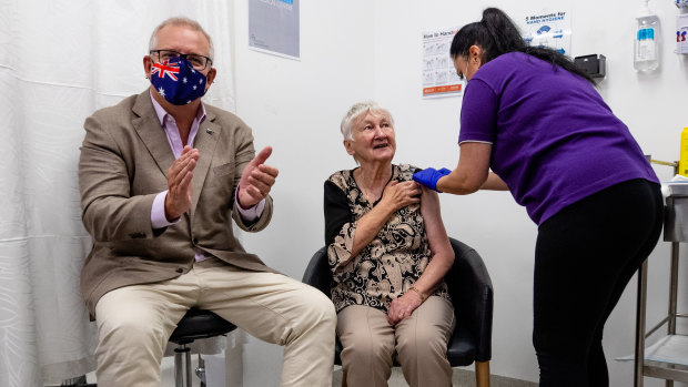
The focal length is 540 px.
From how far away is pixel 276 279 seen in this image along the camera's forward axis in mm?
1663

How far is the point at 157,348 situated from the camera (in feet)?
4.47

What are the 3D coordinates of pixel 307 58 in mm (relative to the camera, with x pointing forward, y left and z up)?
(2525, 167, 628)

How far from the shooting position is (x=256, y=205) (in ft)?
5.38

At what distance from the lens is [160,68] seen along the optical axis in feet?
5.15

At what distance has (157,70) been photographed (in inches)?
61.9

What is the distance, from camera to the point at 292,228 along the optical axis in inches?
95.0

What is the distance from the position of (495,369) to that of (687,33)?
164cm

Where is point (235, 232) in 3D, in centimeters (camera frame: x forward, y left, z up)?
(203, 40, -14)

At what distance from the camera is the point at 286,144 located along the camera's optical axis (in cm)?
239

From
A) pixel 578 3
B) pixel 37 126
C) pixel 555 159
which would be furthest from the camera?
pixel 578 3

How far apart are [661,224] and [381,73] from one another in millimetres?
1858

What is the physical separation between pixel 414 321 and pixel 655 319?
3.87 ft

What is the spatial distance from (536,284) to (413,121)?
159cm

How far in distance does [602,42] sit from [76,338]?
2.27 metres

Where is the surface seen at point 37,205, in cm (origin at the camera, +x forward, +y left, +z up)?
(156, 88, -3)

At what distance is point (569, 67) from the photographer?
1.42 meters

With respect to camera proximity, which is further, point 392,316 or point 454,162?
point 454,162

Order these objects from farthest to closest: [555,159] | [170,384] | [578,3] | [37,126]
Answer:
1. [578,3]
2. [170,384]
3. [37,126]
4. [555,159]

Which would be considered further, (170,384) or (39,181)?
(170,384)

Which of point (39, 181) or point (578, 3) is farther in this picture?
point (578, 3)

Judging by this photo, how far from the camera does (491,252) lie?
2.58 metres

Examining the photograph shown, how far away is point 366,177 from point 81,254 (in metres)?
0.99
